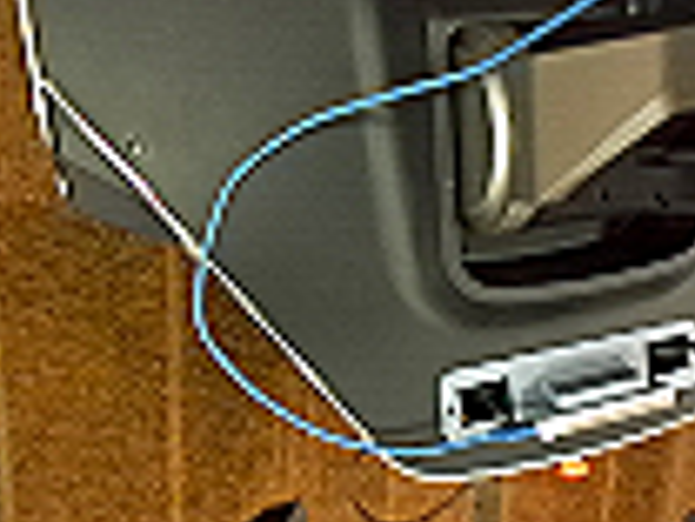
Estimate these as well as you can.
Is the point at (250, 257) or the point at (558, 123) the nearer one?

the point at (558, 123)

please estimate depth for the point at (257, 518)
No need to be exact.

roughly 12 centimetres

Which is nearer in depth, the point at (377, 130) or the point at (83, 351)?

the point at (377, 130)

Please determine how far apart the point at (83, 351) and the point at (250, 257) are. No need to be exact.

roughly 39 centimetres

